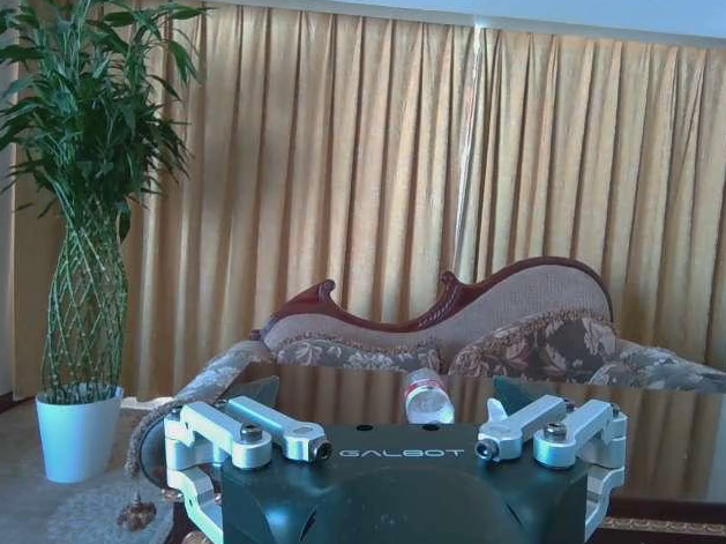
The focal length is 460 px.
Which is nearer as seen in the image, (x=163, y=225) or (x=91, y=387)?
(x=91, y=387)

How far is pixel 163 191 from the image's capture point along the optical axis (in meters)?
2.574

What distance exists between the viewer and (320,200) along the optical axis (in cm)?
262.3

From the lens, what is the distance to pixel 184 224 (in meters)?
2.592

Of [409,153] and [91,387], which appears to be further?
[409,153]

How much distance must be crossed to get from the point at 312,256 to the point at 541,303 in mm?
1268

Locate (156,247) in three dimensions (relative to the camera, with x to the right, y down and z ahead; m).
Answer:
(-1.174, -0.138, 2.582)

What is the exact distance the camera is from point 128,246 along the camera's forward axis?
8.428 feet

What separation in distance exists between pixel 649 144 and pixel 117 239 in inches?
117.10

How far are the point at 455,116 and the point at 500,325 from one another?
1272mm

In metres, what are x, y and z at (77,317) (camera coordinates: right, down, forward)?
(-1.174, 0.186, 1.860)

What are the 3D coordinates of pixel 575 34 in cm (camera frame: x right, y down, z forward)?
(122.9, -137.6, 262.9)

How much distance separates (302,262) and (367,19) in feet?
4.678

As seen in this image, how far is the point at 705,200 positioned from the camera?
2.701m

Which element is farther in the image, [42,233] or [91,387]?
[42,233]

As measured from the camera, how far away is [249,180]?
2604 millimetres

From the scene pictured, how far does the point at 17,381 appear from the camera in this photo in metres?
2.582

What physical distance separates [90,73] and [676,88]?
3.077 metres

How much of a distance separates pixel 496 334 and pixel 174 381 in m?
1.842

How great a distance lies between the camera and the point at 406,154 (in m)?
2.617

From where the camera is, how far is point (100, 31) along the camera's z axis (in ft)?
6.323
